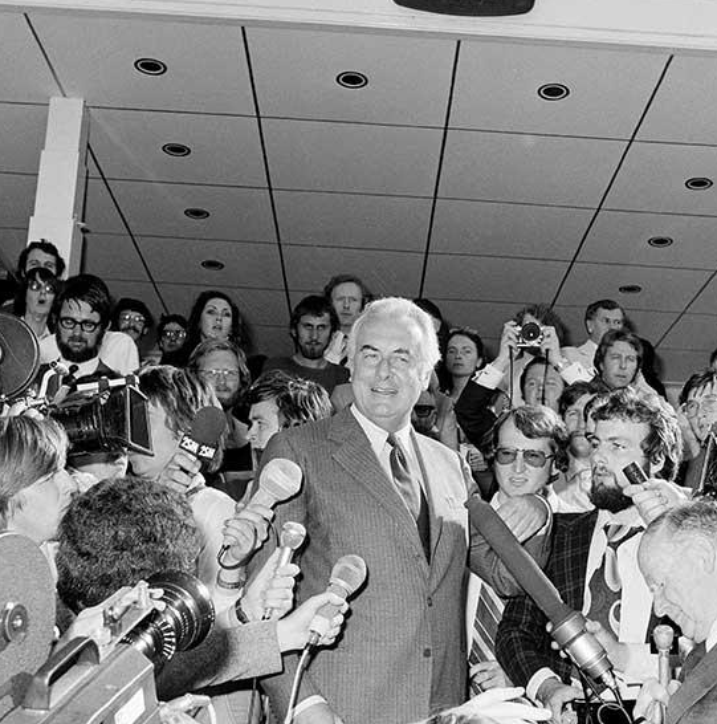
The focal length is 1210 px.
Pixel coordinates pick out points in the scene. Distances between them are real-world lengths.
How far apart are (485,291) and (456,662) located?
5.64 meters

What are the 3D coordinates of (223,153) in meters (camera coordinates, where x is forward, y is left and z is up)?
(6.35, 0.69, 1.07)

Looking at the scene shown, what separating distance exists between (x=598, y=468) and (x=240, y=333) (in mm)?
3009

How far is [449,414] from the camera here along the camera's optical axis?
15.7ft

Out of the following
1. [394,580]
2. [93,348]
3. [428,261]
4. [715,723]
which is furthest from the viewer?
[428,261]

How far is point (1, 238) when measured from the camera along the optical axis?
24.5 ft

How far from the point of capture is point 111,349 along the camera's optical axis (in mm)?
4945

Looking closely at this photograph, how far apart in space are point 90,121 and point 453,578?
4333 millimetres

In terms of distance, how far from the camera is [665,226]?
6.87 meters

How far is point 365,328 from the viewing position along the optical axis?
8.45ft

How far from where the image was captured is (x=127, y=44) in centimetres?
549

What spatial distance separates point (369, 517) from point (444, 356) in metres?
3.64

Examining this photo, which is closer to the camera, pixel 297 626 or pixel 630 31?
pixel 297 626

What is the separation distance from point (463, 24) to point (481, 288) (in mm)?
2779

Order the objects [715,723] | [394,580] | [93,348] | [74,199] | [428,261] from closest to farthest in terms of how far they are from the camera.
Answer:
[715,723] → [394,580] → [93,348] → [74,199] → [428,261]

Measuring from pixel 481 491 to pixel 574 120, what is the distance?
2353 millimetres

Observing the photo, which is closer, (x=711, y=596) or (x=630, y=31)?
(x=711, y=596)

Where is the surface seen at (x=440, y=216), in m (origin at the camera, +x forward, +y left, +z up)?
(6.93, -0.47, 0.82)

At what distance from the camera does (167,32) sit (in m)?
5.37

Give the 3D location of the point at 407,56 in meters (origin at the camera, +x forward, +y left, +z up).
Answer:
(5.46, -0.22, 1.35)

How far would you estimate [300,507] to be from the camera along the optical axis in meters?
2.39

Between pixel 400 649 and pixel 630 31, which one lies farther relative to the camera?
pixel 630 31

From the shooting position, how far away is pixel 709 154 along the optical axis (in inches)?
240
